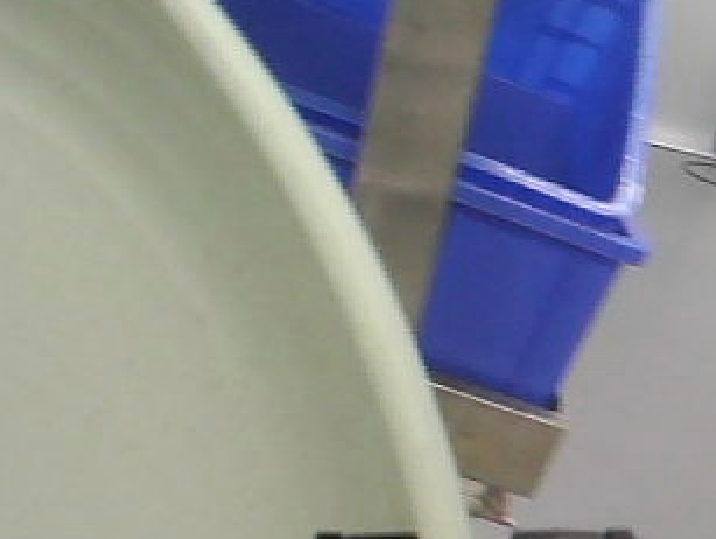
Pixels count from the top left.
Say whether point (x=134, y=166) is located less than 8 centimeters from the camera that shot this. (yes/no) Answer: no
Along the viewing direction, how far away is the green plate @ (x=8, y=360)? Answer: 14.7 centimeters or so.
So how far is the green plate @ (x=8, y=360) from point (x=134, y=400)? Answer: Close to 1.8 centimeters.
How far into the scene is point (x=141, y=304), counting from the camera? Answer: The depth is 14.0 centimeters.
From this vantage point, how far off is point (x=10, y=505)? Answer: The depth is 14.7 centimeters.
